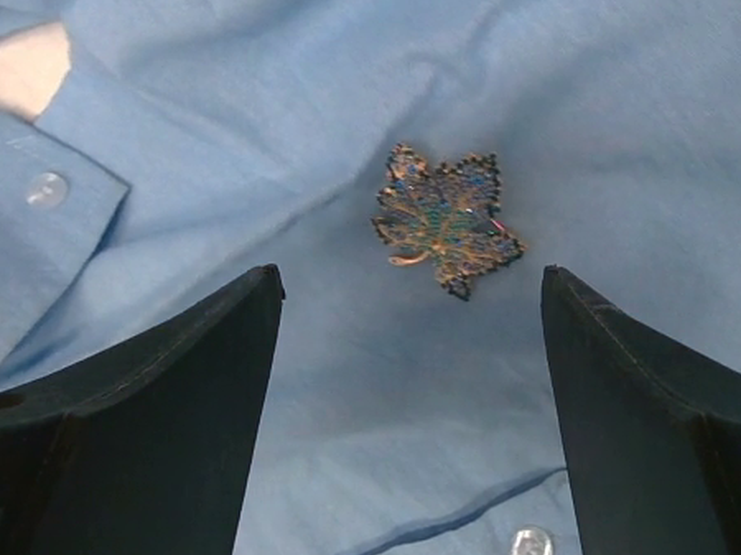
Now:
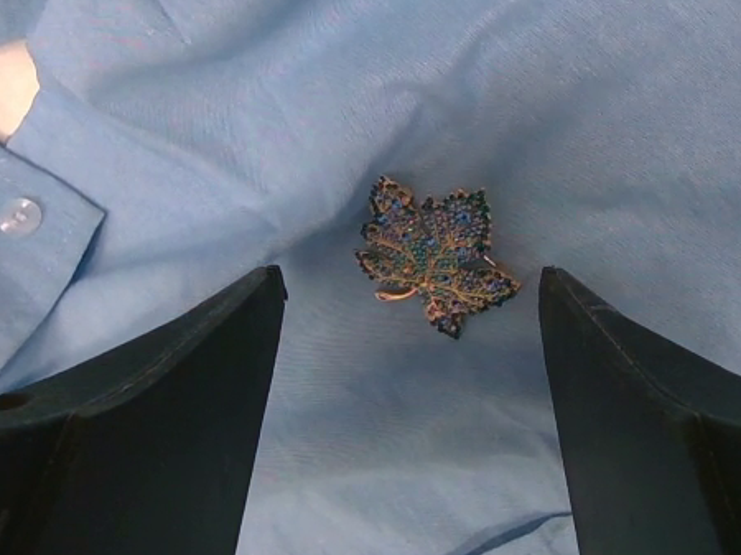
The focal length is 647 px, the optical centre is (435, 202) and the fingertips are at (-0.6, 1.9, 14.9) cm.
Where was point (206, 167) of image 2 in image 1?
[230, 139]
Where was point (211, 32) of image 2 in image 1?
[242, 8]
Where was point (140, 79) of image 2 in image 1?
[172, 54]
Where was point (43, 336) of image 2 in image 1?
[67, 303]
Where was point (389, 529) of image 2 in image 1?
[398, 489]
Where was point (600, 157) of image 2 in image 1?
[601, 122]
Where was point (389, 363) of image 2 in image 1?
[401, 323]
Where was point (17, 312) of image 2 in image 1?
[43, 279]
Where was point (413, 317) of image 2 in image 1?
[425, 279]
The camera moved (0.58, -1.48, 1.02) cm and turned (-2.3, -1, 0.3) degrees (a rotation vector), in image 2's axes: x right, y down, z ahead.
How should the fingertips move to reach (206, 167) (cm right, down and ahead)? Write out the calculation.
Same point in image 1: (230, 139)
Lens distortion: small
With the camera's turn undone = (230, 139) rotated by (2.3, 1, -0.3) degrees = (241, 114)
Parallax in y = 114 - 167 = -53 px
Pixels from centre = 114 - 202 = -88 px
Depth = (focal length · move down - pixels from centre · move ahead) / parallax = (647 · (-1.48) - (-88) · 1.02) / (-53) = (-957.56 - (-89.76)) / (-53) = -867.8 / (-53) = 16.4 cm
Right of the camera = (x - centre x) · depth / focal length = (206 - 435) · 16.4 / 647 = -5.8 cm
Down from the camera = (y - centre y) · depth / focal length = (167 - 202) · 16.4 / 647 = -0.9 cm
From the fingertips = (right, down, depth) - fingertips = (-5.8, -0.9, 16.4) - (-0.6, 1.9, 14.9) = (-5.2, -2.8, 1.5) cm
Would closing now pinch that exact spot? no
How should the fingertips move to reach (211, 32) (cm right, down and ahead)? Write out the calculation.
Same point in image 1: (242, 8)
Lens distortion: small
With the camera's turn undone = (242, 8) rotated by (2.3, 1, -0.3) degrees = (251, -19)
Parallax in y = -19 - 32 = -51 px
Pixels from centre = -19 - 202 = -221 px
Depth = (focal length · move down - pixels from centre · move ahead) / parallax = (647 · (-1.48) - (-221) · 1.02) / (-51) = (-957.56 - (-225.42)) / (-51) = -732.14 / (-51) = 14.4 cm
Right of the camera = (x - centre x) · depth / focal length = (211 - 435) · 14.4 / 647 = -5.0 cm
Down from the camera = (y - centre y) · depth / focal length = (32 - 202) · 14.4 / 647 = -3.8 cm
From the fingertips = (right, down, depth) - fingertips = (-5.0, -3.8, 14.4) - (-0.6, 1.9, 14.9) = (-4.4, -5.7, -0.5) cm
Would closing now pinch that exact spot? no
